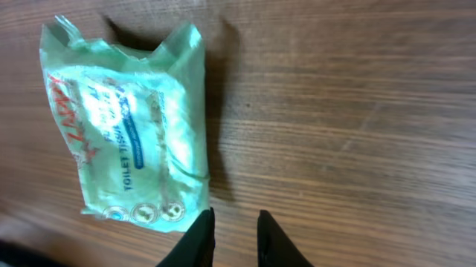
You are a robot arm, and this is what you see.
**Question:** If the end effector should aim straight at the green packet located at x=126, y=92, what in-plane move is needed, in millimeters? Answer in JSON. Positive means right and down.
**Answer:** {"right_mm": -48, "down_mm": -43}

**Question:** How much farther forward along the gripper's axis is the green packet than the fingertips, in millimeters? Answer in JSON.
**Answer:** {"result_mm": 31}

